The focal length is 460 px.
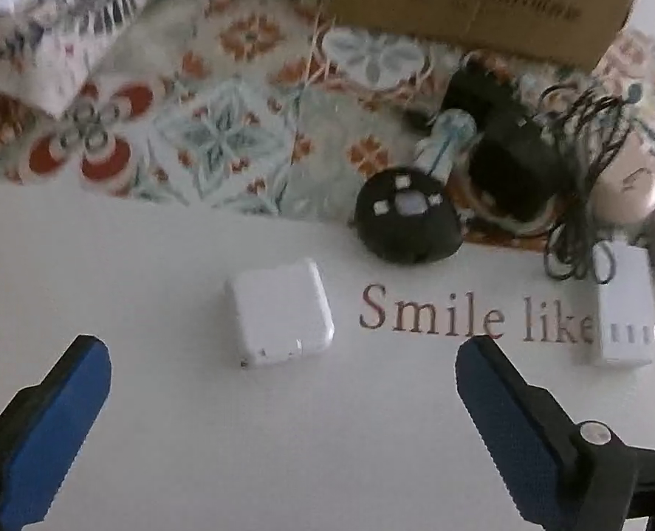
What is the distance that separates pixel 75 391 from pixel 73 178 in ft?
0.680

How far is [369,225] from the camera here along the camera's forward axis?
22.8 cm

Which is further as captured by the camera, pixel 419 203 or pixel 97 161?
pixel 97 161

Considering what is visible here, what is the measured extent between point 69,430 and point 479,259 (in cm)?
22.2

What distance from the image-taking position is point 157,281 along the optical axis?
230mm

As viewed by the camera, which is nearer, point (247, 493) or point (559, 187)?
point (247, 493)

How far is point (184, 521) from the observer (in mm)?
187

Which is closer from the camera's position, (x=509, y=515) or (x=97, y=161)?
(x=509, y=515)

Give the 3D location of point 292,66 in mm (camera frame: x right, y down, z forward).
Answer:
(-23, -139, 295)

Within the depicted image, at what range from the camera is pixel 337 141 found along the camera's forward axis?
272 mm

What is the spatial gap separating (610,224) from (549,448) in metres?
0.233

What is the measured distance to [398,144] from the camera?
27.5 centimetres

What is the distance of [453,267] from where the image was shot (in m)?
0.247

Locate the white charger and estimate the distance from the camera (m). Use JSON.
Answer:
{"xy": [281, 323], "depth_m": 0.199}

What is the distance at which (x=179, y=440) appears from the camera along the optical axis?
202 millimetres

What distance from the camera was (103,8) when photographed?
0.254 metres

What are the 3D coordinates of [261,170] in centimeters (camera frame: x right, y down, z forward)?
(-3.9, -5.5, 26.0)

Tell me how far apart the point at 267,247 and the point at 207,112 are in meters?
0.104
